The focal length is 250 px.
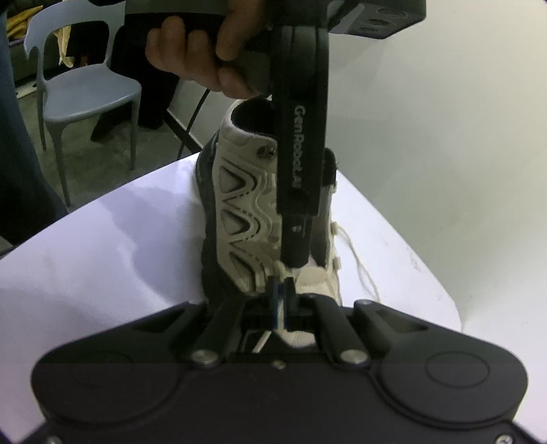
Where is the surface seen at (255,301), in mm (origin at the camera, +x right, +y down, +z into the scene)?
(-10, 27, 99)

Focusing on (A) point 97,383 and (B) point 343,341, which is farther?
(B) point 343,341

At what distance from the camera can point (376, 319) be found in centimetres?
7.6

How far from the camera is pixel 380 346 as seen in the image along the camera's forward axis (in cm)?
6.4

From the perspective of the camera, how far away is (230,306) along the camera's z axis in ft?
0.292

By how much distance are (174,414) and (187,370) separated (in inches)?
0.54

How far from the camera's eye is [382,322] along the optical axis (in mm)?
74

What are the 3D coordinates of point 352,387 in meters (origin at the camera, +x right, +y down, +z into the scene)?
(0.016, 0.033, 0.046)

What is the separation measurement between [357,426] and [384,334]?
3.5 cm

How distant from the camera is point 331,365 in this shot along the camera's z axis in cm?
5.4

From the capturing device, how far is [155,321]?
0.237 feet

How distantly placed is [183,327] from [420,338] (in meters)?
0.070

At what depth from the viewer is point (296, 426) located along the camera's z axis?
3.7 centimetres

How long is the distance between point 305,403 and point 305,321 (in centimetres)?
5.1

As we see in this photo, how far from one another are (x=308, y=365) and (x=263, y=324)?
41 mm

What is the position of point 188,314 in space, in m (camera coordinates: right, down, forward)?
(-0.031, 0.027, 0.079)

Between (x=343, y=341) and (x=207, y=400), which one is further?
(x=343, y=341)

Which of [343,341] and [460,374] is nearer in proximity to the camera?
[460,374]

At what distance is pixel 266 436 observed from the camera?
34 mm

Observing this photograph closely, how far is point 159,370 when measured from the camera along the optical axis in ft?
0.158

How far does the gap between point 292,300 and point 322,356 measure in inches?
1.68
